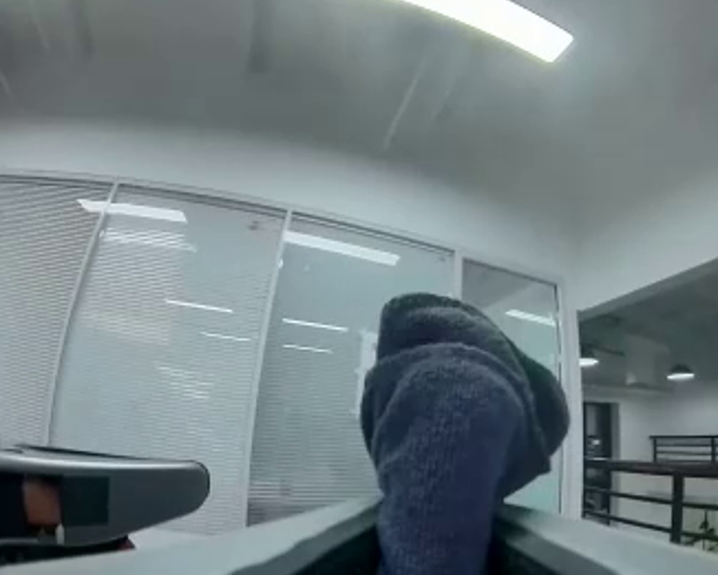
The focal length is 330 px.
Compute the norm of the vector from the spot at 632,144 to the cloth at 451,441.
325.6 cm
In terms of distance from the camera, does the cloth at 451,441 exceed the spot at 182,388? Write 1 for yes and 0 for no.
0
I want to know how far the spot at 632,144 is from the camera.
214.5 cm
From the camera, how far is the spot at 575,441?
209.6 cm
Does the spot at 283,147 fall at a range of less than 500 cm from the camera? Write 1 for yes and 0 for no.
1
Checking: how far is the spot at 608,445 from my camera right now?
417.0 cm
